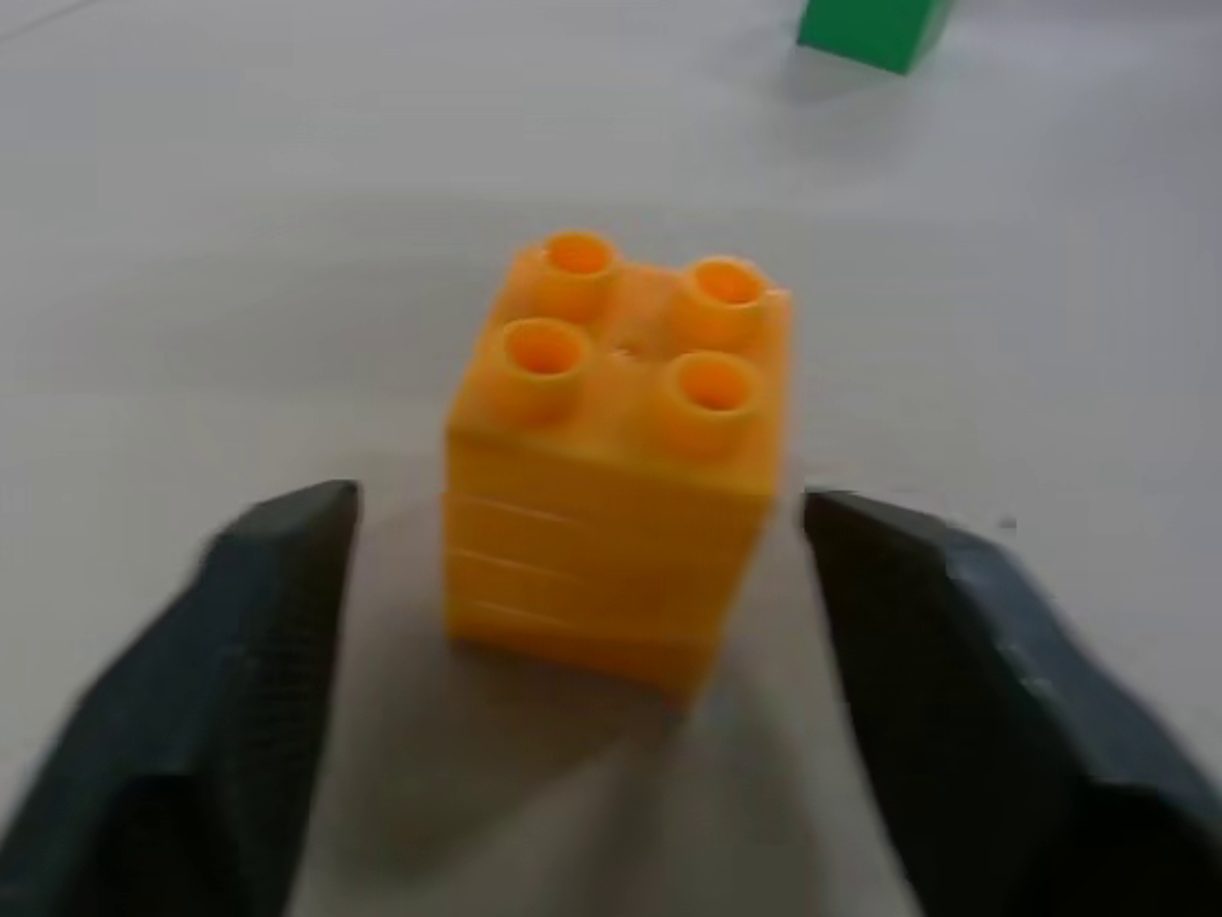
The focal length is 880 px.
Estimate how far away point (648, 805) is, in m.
0.096
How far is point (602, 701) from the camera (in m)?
0.104
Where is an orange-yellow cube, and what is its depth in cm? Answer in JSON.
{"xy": [622, 396], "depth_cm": 8.8}
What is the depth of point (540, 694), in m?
0.104
